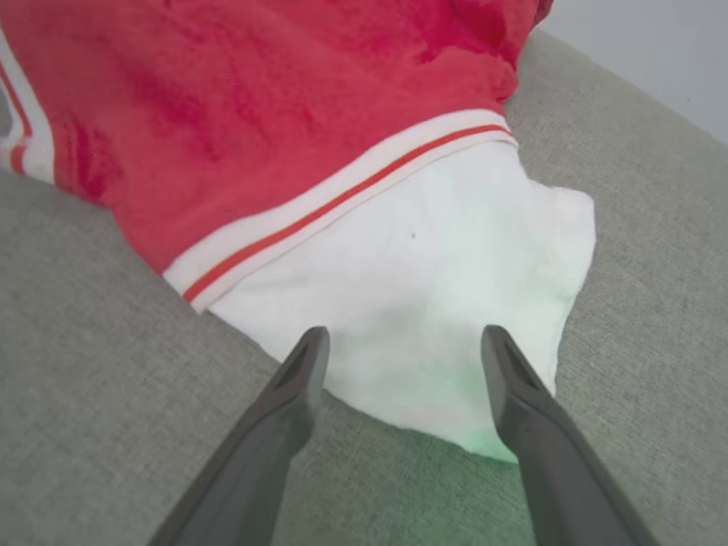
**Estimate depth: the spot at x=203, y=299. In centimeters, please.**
The depth is 13.2 centimeters.

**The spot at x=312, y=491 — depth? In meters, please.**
The camera is 0.122 meters from the spot at x=312, y=491.

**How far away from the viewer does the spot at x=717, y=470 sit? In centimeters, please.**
Roughly 13.2 centimeters.

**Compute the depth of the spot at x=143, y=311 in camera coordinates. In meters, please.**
Roughly 0.138 meters from the viewpoint.

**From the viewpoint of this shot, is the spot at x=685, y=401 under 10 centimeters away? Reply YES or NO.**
NO.

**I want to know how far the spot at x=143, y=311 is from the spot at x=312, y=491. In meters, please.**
About 0.085 meters apart.

